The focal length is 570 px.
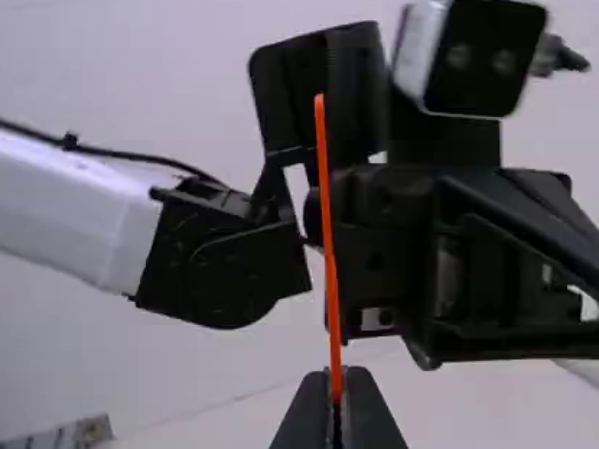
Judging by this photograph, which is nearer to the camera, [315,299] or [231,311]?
[231,311]

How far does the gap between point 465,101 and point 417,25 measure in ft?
0.100

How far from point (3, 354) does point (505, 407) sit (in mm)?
670

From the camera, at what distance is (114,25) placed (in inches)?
29.98

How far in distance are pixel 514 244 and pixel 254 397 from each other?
2.539 ft

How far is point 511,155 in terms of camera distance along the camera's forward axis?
82.9 centimetres

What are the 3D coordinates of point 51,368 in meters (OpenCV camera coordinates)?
(-0.342, 0.198, 0.815)

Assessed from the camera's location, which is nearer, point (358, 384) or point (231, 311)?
point (358, 384)

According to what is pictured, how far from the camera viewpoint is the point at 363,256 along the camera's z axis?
0.647ft

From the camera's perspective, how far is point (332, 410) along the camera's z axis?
78 millimetres

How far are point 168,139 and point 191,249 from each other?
56.9cm

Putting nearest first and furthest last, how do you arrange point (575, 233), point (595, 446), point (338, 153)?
point (575, 233), point (338, 153), point (595, 446)

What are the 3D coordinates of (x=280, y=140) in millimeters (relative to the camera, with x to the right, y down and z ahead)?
(-9, -40, 272)

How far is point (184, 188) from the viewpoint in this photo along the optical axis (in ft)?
0.923

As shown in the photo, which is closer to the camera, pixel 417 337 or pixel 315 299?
pixel 417 337

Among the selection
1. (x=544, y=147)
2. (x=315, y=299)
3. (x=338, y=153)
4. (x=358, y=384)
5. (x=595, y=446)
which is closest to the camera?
(x=358, y=384)

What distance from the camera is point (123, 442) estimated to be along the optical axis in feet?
2.720

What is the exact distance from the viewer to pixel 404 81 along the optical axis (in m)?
0.194

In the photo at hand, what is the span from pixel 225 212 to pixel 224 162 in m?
0.573

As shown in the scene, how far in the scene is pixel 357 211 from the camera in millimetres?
189

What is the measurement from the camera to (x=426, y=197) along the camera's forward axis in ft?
0.613

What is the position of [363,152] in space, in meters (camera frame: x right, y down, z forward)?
(0.030, -0.034, 0.261)

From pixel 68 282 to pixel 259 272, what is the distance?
2.010 ft
